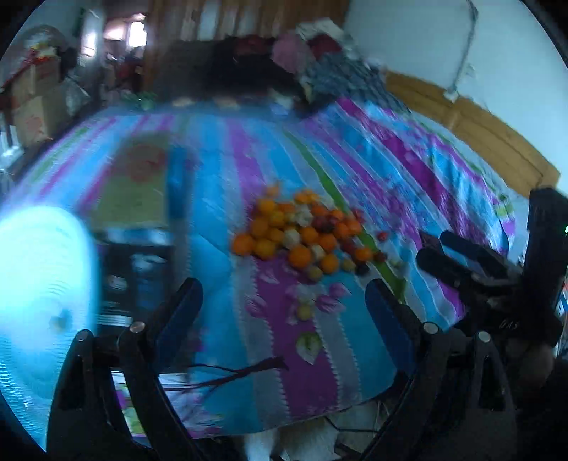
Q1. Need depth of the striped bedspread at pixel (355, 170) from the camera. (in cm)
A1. 78.0

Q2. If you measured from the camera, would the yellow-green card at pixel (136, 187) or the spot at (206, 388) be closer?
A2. spot at (206, 388)

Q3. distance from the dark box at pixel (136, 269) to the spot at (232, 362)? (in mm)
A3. 166

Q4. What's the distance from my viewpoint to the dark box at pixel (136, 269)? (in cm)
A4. 21.0

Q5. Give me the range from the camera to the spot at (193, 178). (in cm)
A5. 52.0

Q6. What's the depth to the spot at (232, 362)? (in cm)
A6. 23.6

